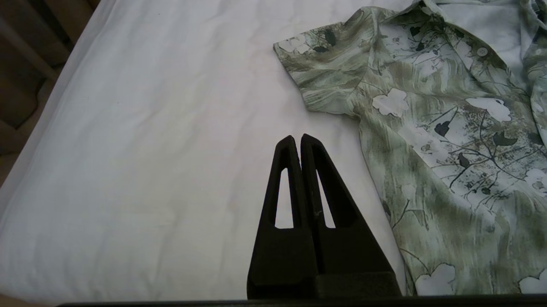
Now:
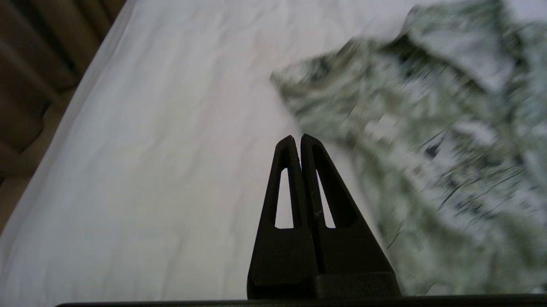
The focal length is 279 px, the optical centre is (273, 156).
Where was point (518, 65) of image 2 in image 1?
[537, 38]
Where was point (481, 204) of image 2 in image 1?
[493, 183]
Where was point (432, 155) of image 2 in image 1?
[443, 132]
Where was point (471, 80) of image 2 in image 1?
[486, 54]
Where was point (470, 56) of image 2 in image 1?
[487, 28]
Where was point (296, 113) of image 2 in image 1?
[300, 86]
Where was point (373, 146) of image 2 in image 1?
[380, 121]
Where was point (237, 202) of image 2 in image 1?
[236, 177]
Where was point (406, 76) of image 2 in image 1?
[417, 48]
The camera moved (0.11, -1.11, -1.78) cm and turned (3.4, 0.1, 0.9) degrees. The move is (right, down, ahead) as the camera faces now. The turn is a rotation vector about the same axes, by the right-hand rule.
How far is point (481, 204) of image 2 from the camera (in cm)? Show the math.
In image 1: (493, 183)
Lens distortion: small
Without the rotation = (493, 183) rotated by (-3.4, -0.1, -0.9) degrees = (494, 196)
Shift in x = 494 - 481 = 13 px
Pixels from centre = 494 - 273 = 221 px
Depth = (focal length · move right - pixels from centre · move ahead) / shift = (279 · 0.11 - 221 · (-1.78)) / 13 = (30.69 - (-393.38)) / 13 = 424.07 / 13 = 32.6 cm
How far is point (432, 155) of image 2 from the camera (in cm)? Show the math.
In image 1: (443, 132)
Lens distortion: small
Without the rotation = (443, 132) rotated by (-3.4, -0.1, -0.9) degrees = (441, 146)
Shift in x = 441 - 432 = 9 px, too small to triangulate
Depth by eye ≈ 35.3 cm
